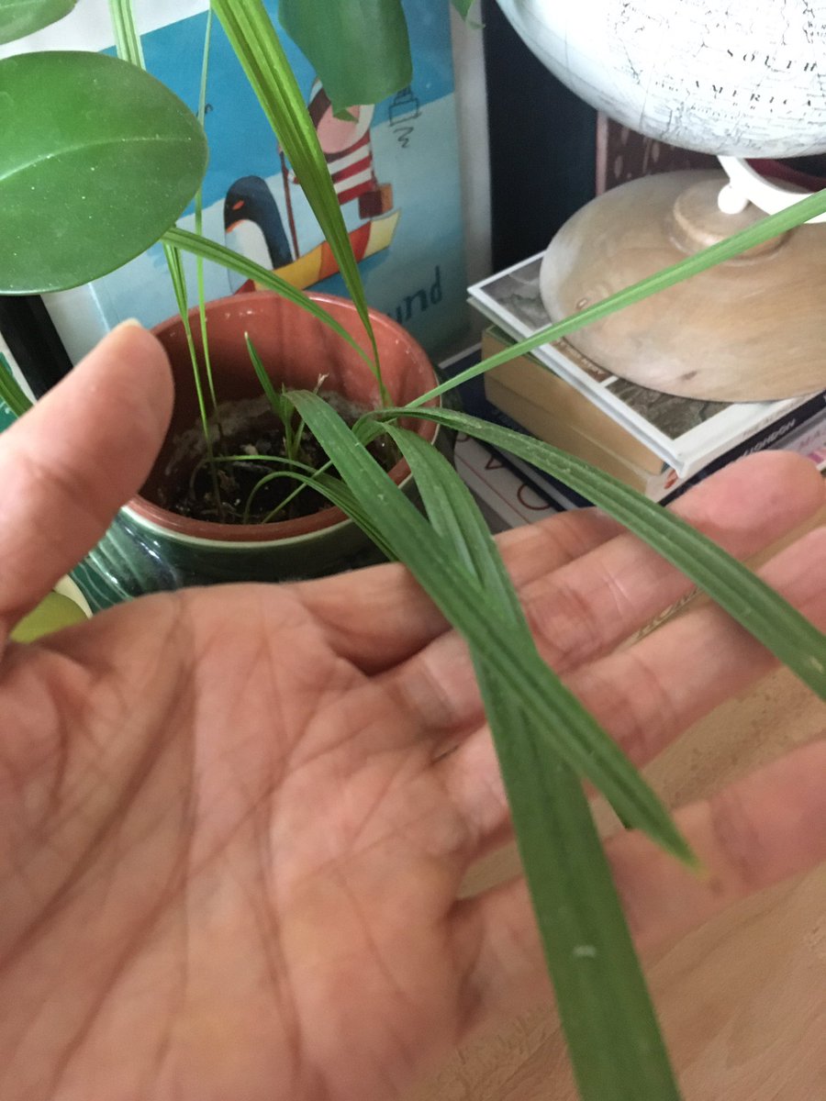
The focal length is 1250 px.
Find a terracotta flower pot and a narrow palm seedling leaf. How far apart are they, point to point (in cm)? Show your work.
Terracotta flower pot: at (290, 364), depth ≈ 45.9 cm
Narrow palm seedling leaf: at (489, 628), depth ≈ 31.4 cm
Offset across the image ≈ 10.9 cm
Depth offset = 45.9 − 31.4 = 14.5 cm
Total distance = √(offset across the image² + depth offset²) = √(10.9² + 14.5²) = 18.1 cm
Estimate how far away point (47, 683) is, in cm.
33.1
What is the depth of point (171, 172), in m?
0.310
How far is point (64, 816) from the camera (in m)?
0.329
